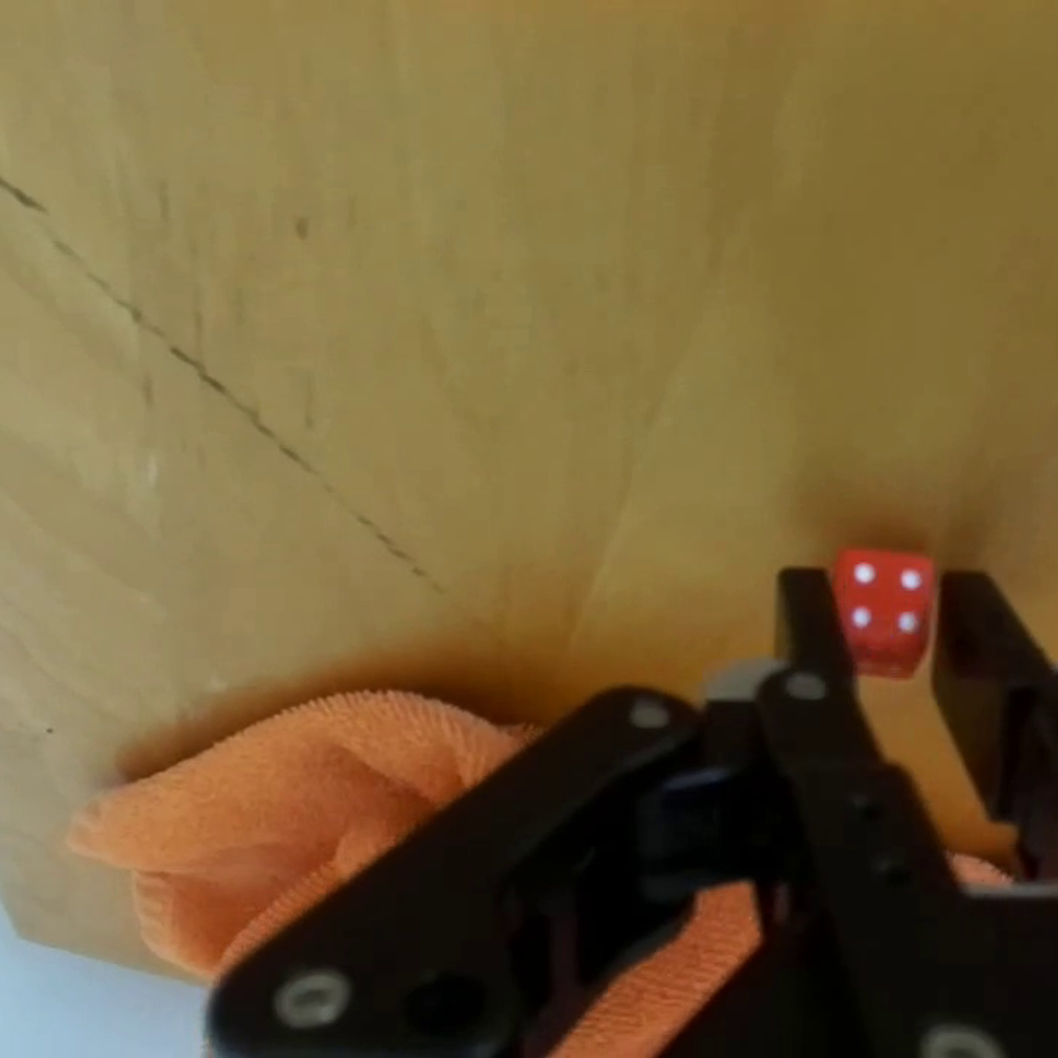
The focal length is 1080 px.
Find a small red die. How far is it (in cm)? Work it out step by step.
Location: (885, 610)
Opposite edges: (874, 676), (887, 551)
Span in pixels = sqrt((887 - 874)**2 + (676 - 551)**2) = 126 px
True span ~ 1.9 cm
Depth = focal length * true span / span in pixels = 1080 * 1.9 / 126 = 16.3 cm
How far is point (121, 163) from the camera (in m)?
0.144
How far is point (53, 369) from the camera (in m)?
0.174
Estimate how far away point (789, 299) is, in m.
0.143
